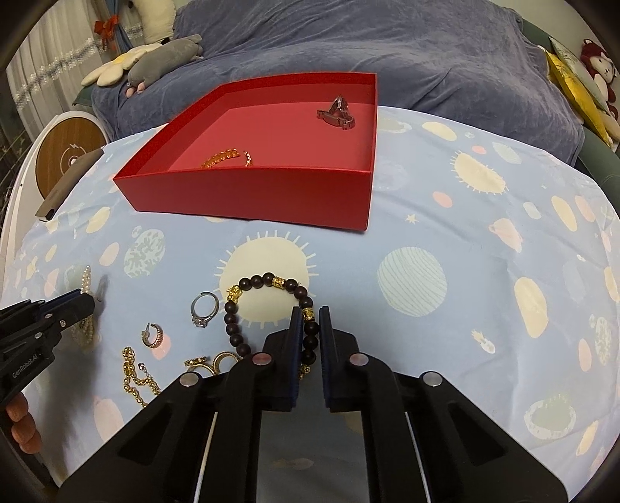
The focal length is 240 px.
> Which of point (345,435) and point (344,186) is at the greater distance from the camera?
Point (344,186)
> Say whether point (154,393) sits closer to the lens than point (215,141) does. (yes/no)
Yes
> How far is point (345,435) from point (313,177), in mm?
140 mm
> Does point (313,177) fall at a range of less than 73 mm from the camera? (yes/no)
No
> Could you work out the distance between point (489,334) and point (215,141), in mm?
337 mm
